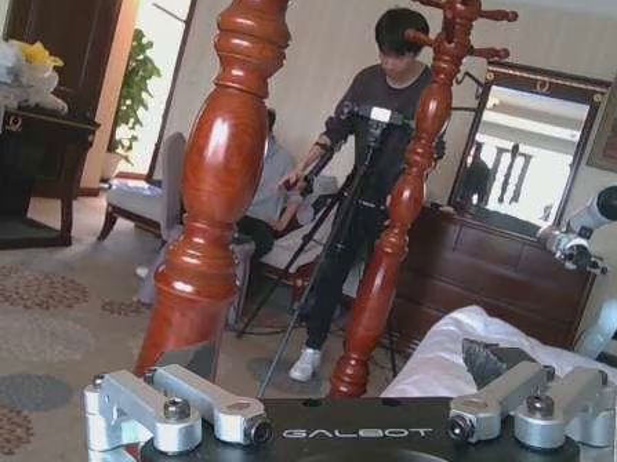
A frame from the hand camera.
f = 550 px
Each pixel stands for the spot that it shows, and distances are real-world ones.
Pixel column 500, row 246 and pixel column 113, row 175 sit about 4.06 m from each other.
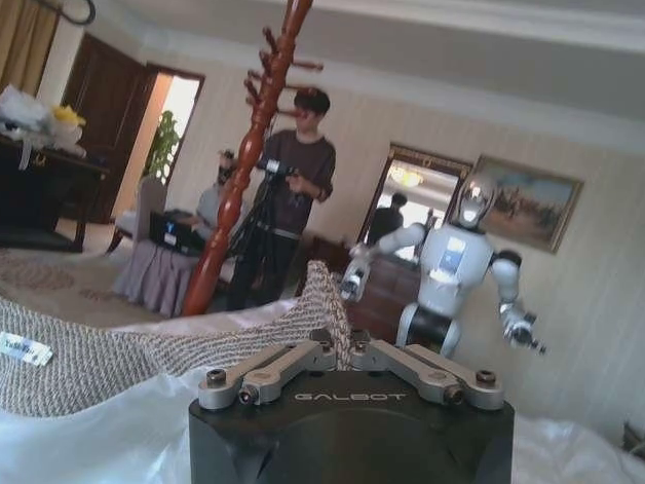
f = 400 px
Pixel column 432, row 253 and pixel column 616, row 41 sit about 1.74 m from each other.
